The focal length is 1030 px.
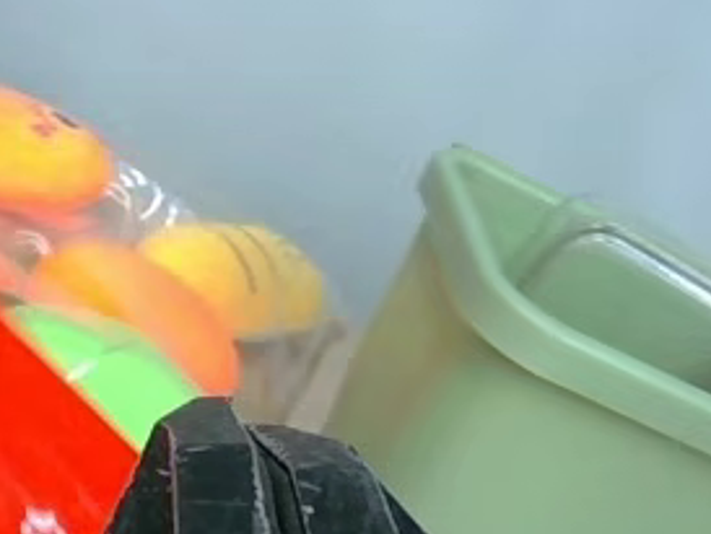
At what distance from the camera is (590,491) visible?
1.056ft

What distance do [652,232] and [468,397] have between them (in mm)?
82

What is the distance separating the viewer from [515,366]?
0.30 m

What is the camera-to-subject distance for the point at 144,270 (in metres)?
0.44

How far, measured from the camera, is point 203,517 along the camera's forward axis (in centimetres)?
7.0

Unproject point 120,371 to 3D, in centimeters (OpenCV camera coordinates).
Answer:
(-7.9, 3.5, 34.2)

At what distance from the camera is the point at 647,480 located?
32.1 cm

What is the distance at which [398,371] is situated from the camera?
348 millimetres

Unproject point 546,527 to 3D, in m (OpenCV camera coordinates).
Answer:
(0.059, 0.082, 0.328)

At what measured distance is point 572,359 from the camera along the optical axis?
0.30 metres

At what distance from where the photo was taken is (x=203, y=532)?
68 millimetres

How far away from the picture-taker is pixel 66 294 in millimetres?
399

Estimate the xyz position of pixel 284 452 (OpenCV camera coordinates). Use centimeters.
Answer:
(-0.6, 1.5, 8.2)

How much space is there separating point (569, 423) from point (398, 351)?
6.9 centimetres
